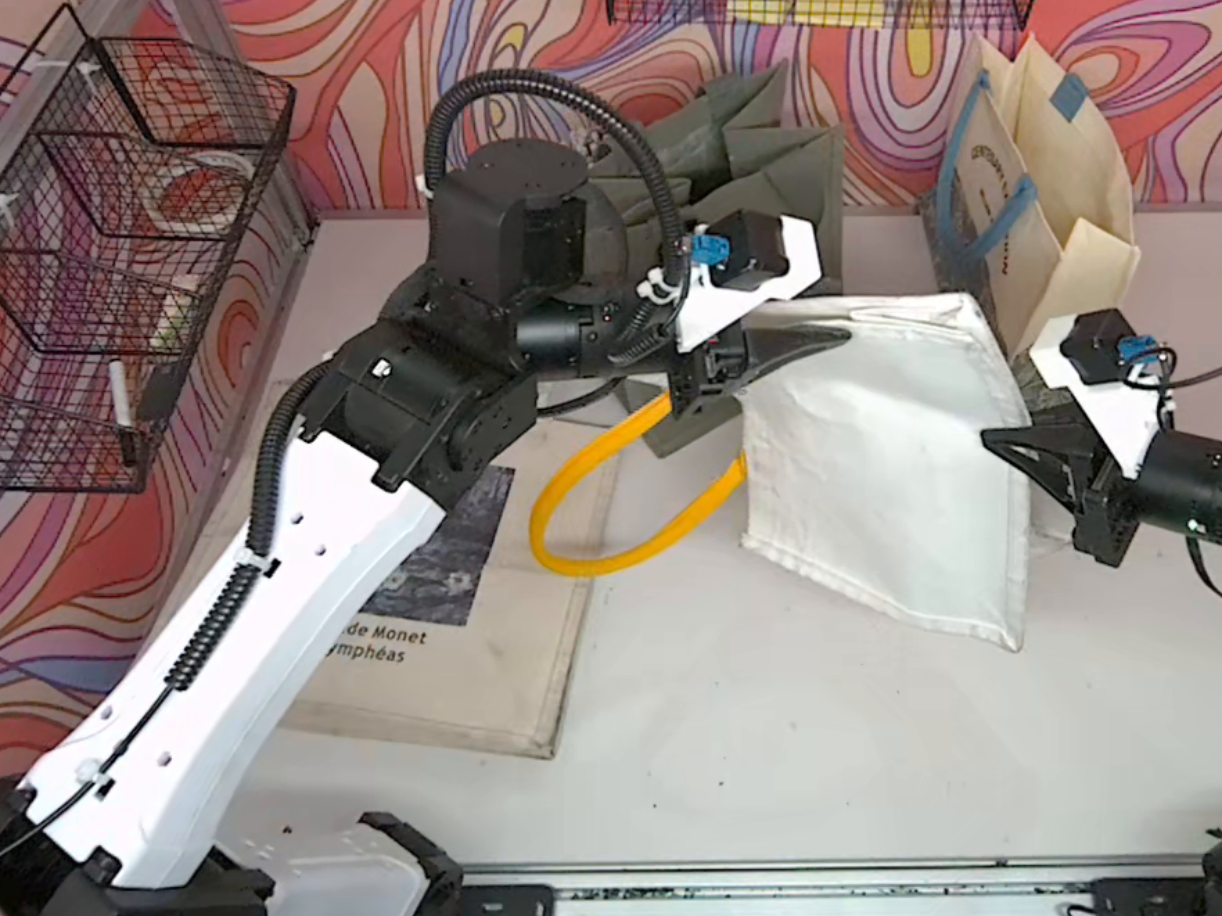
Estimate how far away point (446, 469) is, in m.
0.46
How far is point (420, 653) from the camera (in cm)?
86.6
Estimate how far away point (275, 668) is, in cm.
41.6
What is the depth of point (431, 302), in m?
0.49
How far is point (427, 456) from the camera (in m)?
0.44
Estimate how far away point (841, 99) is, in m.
1.16
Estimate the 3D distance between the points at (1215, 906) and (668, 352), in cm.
53.4
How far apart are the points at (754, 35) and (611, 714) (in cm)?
69.4
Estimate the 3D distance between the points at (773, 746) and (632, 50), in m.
0.71
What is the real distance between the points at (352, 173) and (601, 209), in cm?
84.4
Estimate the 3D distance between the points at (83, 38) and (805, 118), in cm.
70.5
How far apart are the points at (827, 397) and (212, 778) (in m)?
0.43
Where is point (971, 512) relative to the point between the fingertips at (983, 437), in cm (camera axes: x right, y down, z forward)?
0.0, 5.4, 3.0
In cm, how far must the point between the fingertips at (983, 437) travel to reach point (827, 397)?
11.2
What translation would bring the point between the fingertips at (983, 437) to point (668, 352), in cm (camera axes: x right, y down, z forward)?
-19.4, -6.0, -12.4
